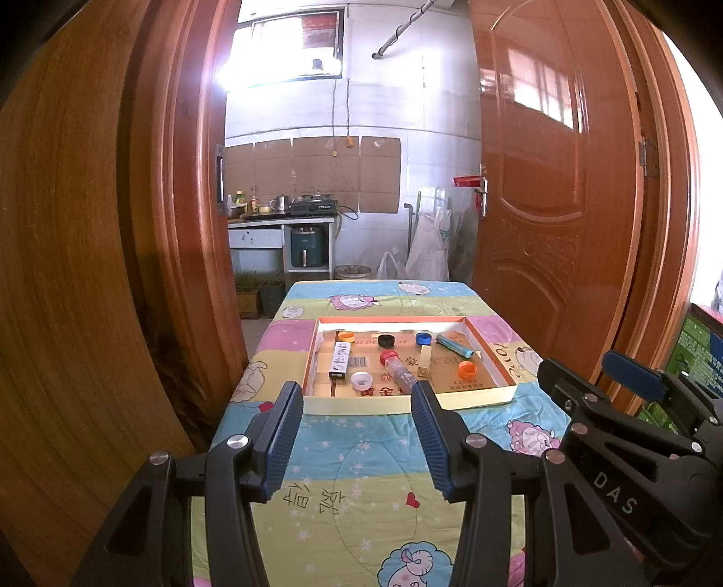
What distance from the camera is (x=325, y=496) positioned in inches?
9.18

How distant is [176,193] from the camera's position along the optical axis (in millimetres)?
232

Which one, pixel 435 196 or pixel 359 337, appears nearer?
pixel 359 337

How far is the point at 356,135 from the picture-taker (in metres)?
1.92

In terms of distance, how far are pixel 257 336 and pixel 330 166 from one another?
144.8 cm

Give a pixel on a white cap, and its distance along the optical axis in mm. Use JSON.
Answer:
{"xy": [362, 380], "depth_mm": 400}

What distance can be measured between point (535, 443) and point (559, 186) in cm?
73.2

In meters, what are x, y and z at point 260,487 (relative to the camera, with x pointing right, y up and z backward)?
(-0.028, -0.048, -0.063)

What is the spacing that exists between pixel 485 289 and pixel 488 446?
1213 mm

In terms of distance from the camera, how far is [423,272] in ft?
5.53

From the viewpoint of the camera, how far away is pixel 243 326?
1.93m

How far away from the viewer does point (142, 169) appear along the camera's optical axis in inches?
7.64

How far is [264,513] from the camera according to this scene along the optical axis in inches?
8.13

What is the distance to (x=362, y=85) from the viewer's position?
172.2cm

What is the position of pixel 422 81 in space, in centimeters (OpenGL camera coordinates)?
(54.5, 200.2, -169.6)

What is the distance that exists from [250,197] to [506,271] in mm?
2049

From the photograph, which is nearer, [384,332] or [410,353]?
[410,353]

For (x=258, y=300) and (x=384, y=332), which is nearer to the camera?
(x=384, y=332)
